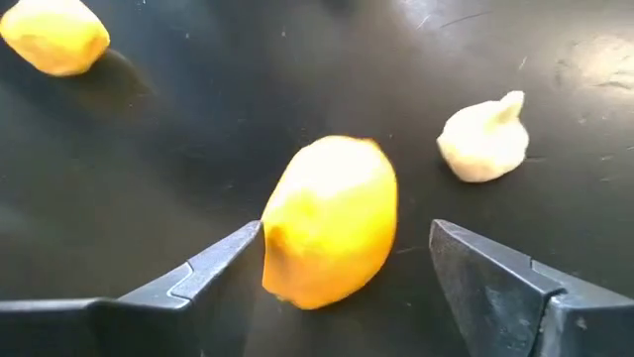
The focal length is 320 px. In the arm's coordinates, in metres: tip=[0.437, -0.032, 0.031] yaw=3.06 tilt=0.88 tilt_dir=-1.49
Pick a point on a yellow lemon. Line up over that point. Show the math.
Yellow lemon: pixel (332, 223)
Spot straight below the gripper: (354, 236)
Offset right in the picture: about -0.006 m
Offset up in the picture: about 0.003 m
Picture right, in the arm's axes = (cos(yaw), sin(yaw)) = (cos(3.06), sin(3.06)) = (-0.997, 0.082)
Picture up, in the arm's axes = (-sin(yaw), cos(yaw)) = (-0.082, -0.997)
Move = offset right * picture right + offset up * picture up = -0.006 * (-0.997, 0.082) + 0.003 * (-0.082, -0.997) = (0.006, -0.003) m
New position = tip + move = (0.437, -0.032) + (0.006, -0.003) = (0.443, -0.035) m
Length of the move = sqrt(0.006^2 + (-0.003)^2) = 0.007 m
Lined up before moving (within 0.02 m)? 0.007 < 0.02, so yes
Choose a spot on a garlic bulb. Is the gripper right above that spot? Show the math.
Garlic bulb: pixel (483, 139)
Spot straight below the gripper: (354, 236)
Offset right in the picture: about 0.054 m
Offset up in the picture: about 0.041 m
Picture right, in the arm's axes = (cos(yaw), sin(yaw)) = (cos(3.06), sin(3.06)) = (-0.997, 0.082)
Picture up, in the arm's axes = (-sin(yaw), cos(yaw)) = (-0.082, -0.997)
Move = offset right * picture right + offset up * picture up = 0.054 * (-0.997, 0.082) + 0.041 * (-0.082, -0.997) = (-0.057, -0.036) m
New position = tip + move = (0.437, -0.032) + (-0.057, -0.036) = (0.380, -0.068) m
Length of the move = sqrt((-0.057)^2 + (-0.036)^2) = 0.067 m
Lined up (within 0.02 m)? 0.067 >= 0.02, so no
